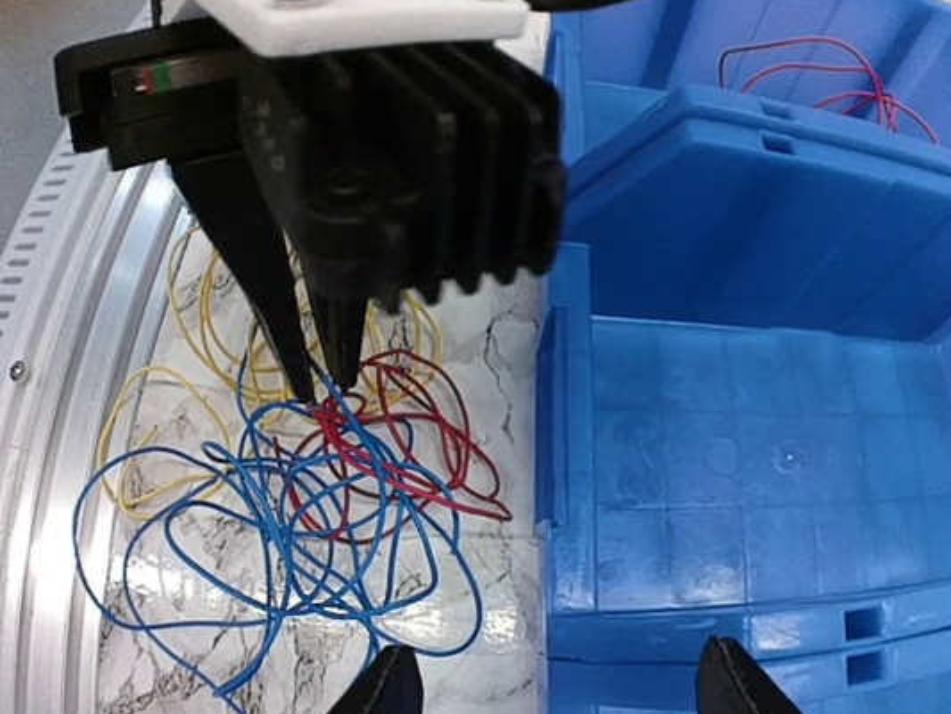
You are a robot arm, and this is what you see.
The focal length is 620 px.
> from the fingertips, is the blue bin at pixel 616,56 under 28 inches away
Yep
